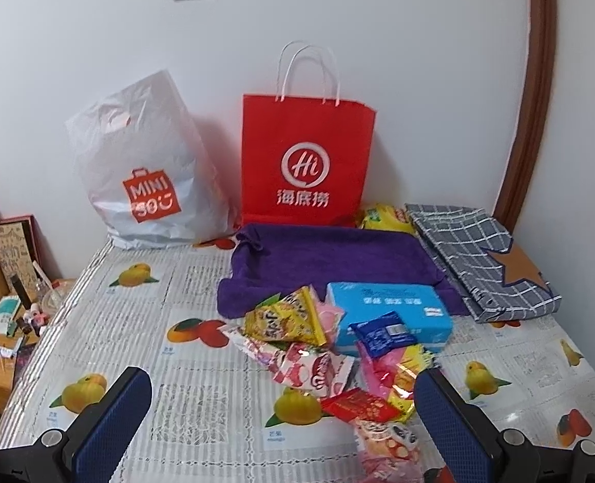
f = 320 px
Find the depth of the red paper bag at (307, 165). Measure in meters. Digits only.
0.559
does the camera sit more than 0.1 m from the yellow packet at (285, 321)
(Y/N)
Y.
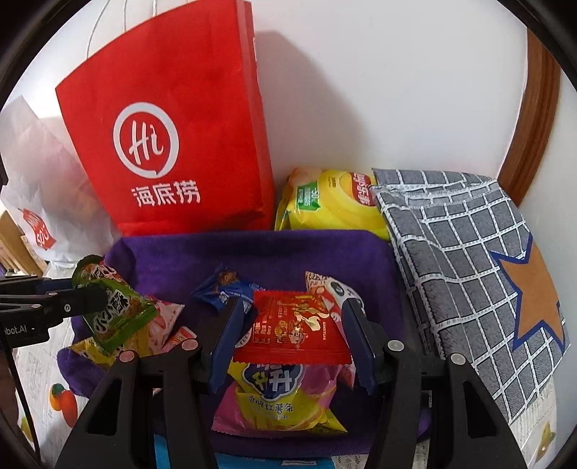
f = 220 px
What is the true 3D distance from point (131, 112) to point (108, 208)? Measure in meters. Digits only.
0.154
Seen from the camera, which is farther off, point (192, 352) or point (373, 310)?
point (373, 310)
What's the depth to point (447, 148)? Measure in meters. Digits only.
0.273
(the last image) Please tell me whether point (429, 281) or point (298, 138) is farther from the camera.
point (298, 138)
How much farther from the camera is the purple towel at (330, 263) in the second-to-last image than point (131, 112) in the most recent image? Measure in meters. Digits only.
0.420
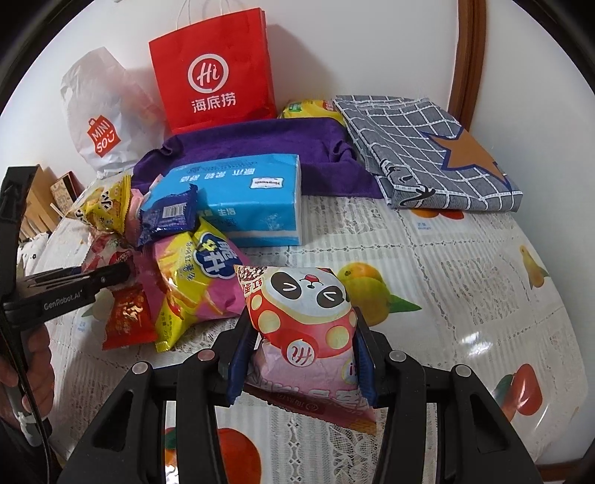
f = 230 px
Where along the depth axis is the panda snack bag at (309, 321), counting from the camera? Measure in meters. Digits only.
0.086
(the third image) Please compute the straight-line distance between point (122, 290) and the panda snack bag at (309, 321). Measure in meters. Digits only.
0.176
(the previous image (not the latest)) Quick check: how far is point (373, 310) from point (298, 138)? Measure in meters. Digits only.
0.234
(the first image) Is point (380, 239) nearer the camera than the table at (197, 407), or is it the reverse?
table at (197, 407)
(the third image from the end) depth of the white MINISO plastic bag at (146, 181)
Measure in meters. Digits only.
0.489
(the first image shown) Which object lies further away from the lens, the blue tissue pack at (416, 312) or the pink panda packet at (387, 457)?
blue tissue pack
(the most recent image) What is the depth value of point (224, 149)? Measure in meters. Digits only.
0.375
